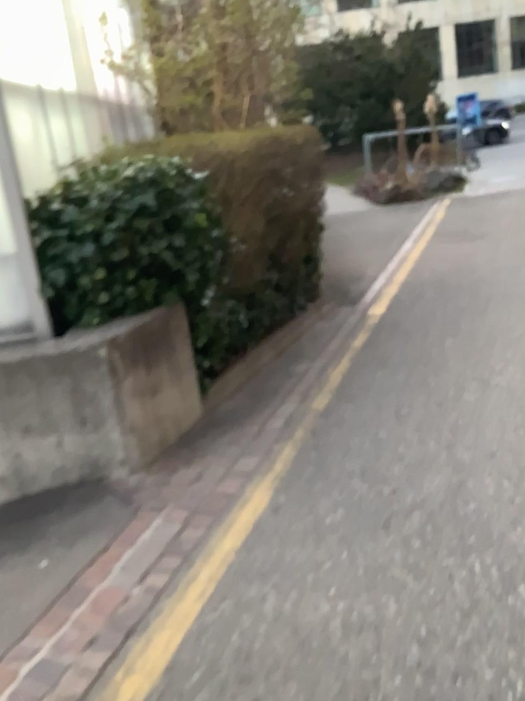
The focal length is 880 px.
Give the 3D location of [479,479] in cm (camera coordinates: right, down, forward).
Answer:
(87, 52, 351)

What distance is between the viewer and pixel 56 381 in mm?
3940

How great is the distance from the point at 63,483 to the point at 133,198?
140 cm

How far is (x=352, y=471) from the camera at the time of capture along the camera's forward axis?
383 cm

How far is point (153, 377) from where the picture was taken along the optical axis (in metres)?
4.38

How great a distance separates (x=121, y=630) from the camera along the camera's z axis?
2.78 m

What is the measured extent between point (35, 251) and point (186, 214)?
89 centimetres

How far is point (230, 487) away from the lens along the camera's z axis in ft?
12.7

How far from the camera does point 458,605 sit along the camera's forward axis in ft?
8.54

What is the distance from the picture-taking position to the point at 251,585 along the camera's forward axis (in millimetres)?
2949

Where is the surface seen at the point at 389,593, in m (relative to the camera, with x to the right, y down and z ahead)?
(0.40, 0.77, 2.74)

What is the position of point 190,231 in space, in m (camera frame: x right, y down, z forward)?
(-0.38, -0.63, 4.68)

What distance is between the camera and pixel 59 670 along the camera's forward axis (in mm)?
2591

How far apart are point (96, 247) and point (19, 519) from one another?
1297 millimetres

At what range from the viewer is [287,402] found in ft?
16.2
